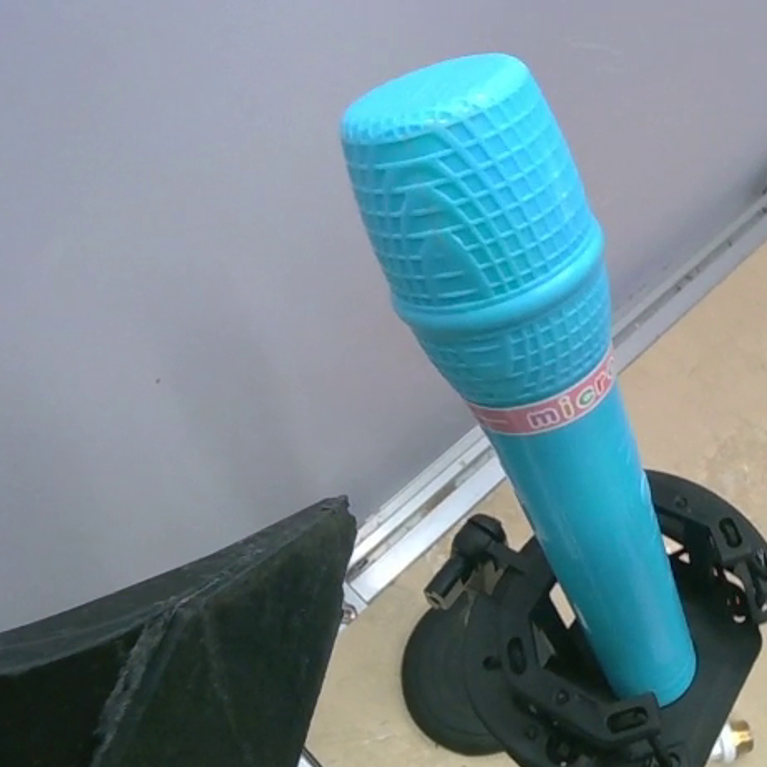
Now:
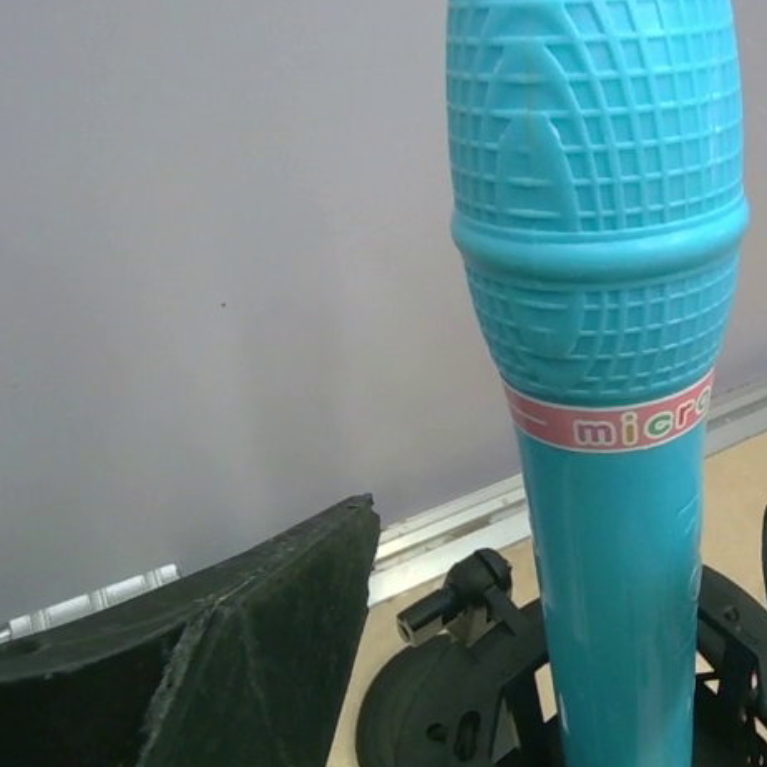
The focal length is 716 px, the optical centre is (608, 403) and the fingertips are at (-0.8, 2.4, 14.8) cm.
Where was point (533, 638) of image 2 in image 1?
[539, 569]
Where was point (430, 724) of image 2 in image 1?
[484, 658]
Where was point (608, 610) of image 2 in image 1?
[594, 533]
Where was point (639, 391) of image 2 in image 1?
[565, 382]
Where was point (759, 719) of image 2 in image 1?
[726, 570]
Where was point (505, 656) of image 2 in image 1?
[522, 590]
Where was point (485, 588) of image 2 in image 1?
[486, 546]
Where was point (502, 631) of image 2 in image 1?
[512, 573]
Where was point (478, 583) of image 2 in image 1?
[479, 544]
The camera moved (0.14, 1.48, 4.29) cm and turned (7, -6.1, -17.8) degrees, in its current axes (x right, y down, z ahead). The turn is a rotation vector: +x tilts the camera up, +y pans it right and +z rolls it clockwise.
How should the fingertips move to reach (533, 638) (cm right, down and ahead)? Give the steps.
Match in image 1: (539, 569)
Lens distortion: small
Without the rotation = (539, 569) rotated by (-7, 6.1, 17.8) degrees = (551, 643)
Disparity in x = 551 - 533 = 18 px
Pixels from centre = 551 - 608 = -57 px
Depth = (focal length * move right - pixels from centre * move ahead) / disparity = (716 * 0.14 - (-57) * 4.29) / 18 = (100.24 - (-244.53)) / 18 = 344.77 / 18 = 19.2 cm
Right of the camera = (x - centre x) * depth / focal length = (533 - 608) * 19.2 / 716 = -2.0 cm
Down from the camera = (y - centre y) * depth / focal length = (638 - 403) * 19.2 / 716 = 6.3 cm
From the fingertips = (right, down, depth) - fingertips = (-2.0, 6.3, 19.2) - (-0.8, 2.4, 14.8) = (-1.2, 3.9, 4.4) cm
If I closed now, would that point be between the fingertips? no
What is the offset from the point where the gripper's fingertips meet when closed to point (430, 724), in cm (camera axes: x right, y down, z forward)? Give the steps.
Match in image 1: (484, 658)
Lens distortion: small
Without the rotation = (484, 658) rotated by (-7, 6.1, 17.8) degrees = (469, 713)
Disparity in x = 469 - 430 = 39 px
Pixels from centre = 469 - 608 = -139 px
Depth = (focal length * move right - pixels from centre * move ahead) / disparity = (716 * 0.14 - (-139) * 4.29) / 39 = (100.24 - (-596.31)) / 39 = 696.55 / 39 = 17.9 cm
Right of the camera = (x - centre x) * depth / focal length = (430 - 608) * 17.9 / 716 = -4.5 cm
Down from the camera = (y - centre y) * depth / focal length = (724 - 403) * 17.9 / 716 = 8.0 cm
From the fingertips = (right, down, depth) - fingertips = (-4.5, 8.0, 17.9) - (-0.8, 2.4, 14.8) = (-3.7, 5.6, 3.1) cm
If I closed now, would that point be between the fingertips? no
